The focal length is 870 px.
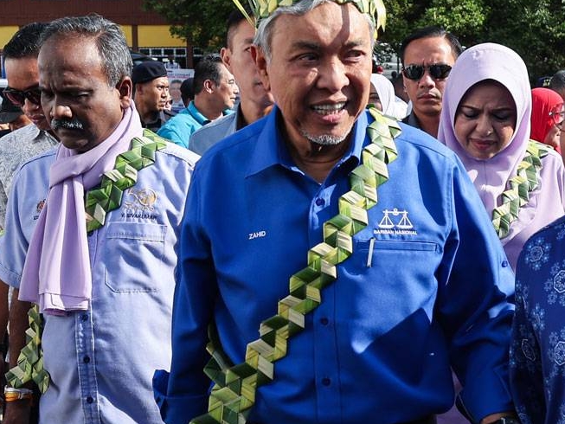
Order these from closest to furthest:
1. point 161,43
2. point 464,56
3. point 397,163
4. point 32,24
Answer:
point 397,163 < point 464,56 < point 32,24 < point 161,43

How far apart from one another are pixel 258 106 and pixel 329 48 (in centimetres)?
155

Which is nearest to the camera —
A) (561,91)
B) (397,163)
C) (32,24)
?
(397,163)

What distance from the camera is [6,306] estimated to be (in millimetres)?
3572

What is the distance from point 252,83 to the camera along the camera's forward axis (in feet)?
12.9

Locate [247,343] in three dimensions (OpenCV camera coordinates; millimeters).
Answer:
(-100, 371, 2459)

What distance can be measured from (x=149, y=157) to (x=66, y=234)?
0.41 m

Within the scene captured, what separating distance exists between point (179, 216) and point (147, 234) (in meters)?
0.14

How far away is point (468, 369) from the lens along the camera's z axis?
2430 mm

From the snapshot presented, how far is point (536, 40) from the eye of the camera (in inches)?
759

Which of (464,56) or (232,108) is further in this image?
(232,108)

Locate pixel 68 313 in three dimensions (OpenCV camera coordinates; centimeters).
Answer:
(-75, 36, 305)

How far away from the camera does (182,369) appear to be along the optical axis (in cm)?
259

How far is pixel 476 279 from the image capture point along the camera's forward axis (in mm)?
2445

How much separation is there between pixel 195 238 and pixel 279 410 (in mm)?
545

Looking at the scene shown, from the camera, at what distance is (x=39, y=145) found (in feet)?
14.5

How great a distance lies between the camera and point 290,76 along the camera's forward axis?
2.43 m

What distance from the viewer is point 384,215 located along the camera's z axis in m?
2.38

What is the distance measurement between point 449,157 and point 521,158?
1082 mm

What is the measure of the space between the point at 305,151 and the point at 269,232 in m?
0.29

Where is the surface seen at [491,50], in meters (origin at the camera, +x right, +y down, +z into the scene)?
(0.85, -0.65, 3.50)

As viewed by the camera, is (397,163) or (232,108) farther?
(232,108)

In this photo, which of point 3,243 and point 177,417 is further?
point 3,243
